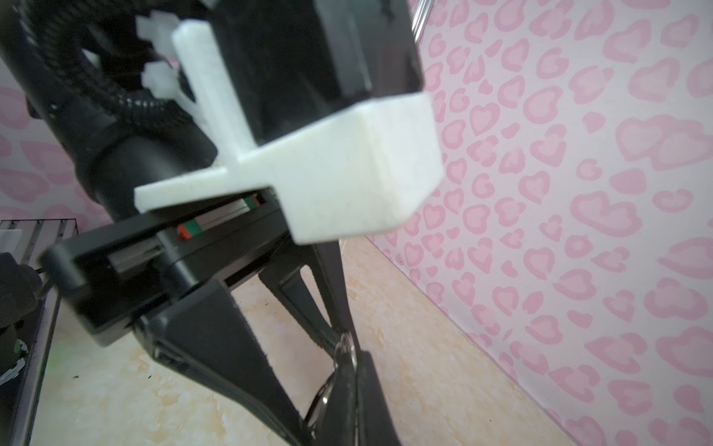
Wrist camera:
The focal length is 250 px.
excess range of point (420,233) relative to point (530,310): 21 cm
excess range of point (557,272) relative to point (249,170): 46 cm
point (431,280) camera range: 73 cm
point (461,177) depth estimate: 67 cm
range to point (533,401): 53 cm
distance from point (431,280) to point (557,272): 30 cm
